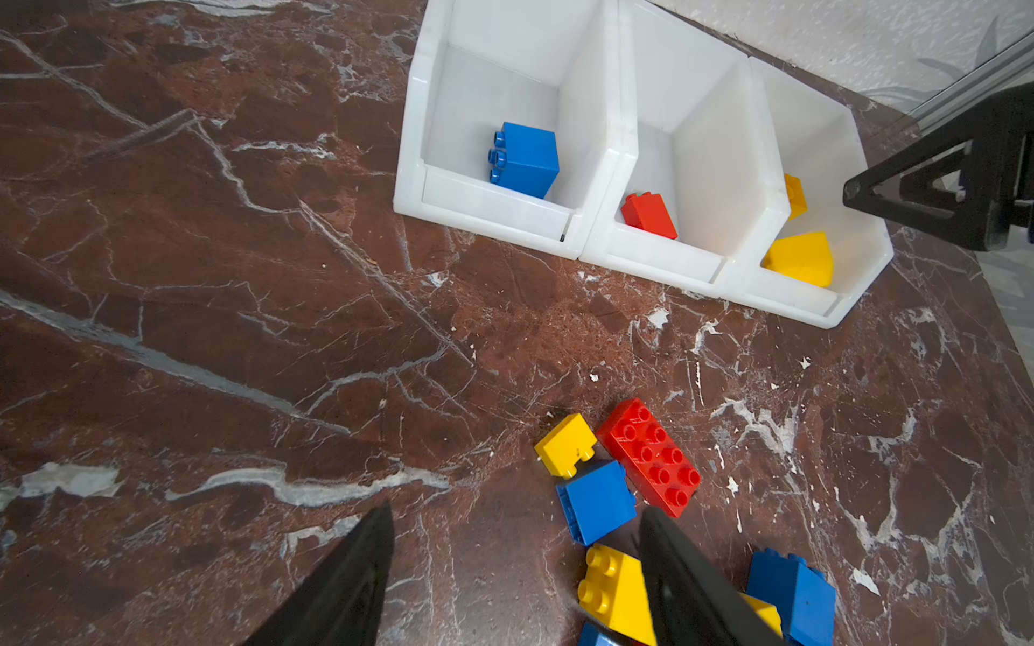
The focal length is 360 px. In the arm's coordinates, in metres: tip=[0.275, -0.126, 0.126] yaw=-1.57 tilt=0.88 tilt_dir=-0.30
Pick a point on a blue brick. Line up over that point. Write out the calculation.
Blue brick: pixel (522, 158)
Going straight down, the gripper lands at: (439, 498)
Offset right in the image ~ 0.037 m
Offset up in the image ~ 0.196 m
Image right, in the arm's axes = (cos(yaw), sin(yaw)) = (cos(-1.57), sin(-1.57)) = (0.001, -1.000)
Image up, in the arm's axes = (-sin(yaw), cos(yaw)) = (1.000, 0.001)
Move = offset right * image right + offset up * image up = 0.037 * (0.001, -1.000) + 0.196 * (1.000, 0.001) = (0.196, -0.037) m
Target = tip + move = (0.275, -0.126) + (0.196, -0.037) = (0.471, -0.163) m
Distance to move = sqrt(0.196**2 + (-0.037)**2) = 0.199 m
Already lined up (within 0.02 m)? 0.199 >= 0.02, so no
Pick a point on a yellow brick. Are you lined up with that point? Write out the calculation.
Yellow brick: pixel (568, 442)
Going straight down, the gripper lands at: (439, 498)
Offset right in the image ~ 0.073 m
Offset up in the image ~ 0.028 m
Image right, in the arm's axes = (cos(yaw), sin(yaw)) = (cos(-1.57), sin(-1.57)) = (0.001, -1.000)
Image up, in the arm's axes = (-sin(yaw), cos(yaw)) = (1.000, 0.001)
Move = offset right * image right + offset up * image up = 0.073 * (0.001, -1.000) + 0.028 * (1.000, 0.001) = (0.028, -0.073) m
Target = tip + move = (0.275, -0.126) + (0.028, -0.073) = (0.303, -0.199) m
Distance to move = sqrt(0.028**2 + (-0.073)**2) = 0.078 m
Lined up (within 0.02 m)? 0.078 >= 0.02, so no
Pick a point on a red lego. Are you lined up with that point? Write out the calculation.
Red lego: pixel (665, 478)
Going straight down, the gripper lands at: (439, 498)
Offset right in the image ~ 0.136 m
Offset up in the image ~ 0.008 m
Image right, in the arm's axes = (cos(yaw), sin(yaw)) = (cos(-1.57), sin(-1.57)) = (0.001, -1.000)
Image up, in the arm's axes = (-sin(yaw), cos(yaw)) = (1.000, 0.001)
Move = offset right * image right + offset up * image up = 0.136 * (0.001, -1.000) + 0.008 * (1.000, 0.001) = (0.008, -0.136) m
Target = tip + move = (0.275, -0.126) + (0.008, -0.136) = (0.283, -0.262) m
Distance to move = sqrt(0.008**2 + (-0.136)**2) = 0.136 m
Lined up (within 0.02 m)? 0.136 >= 0.02, so no
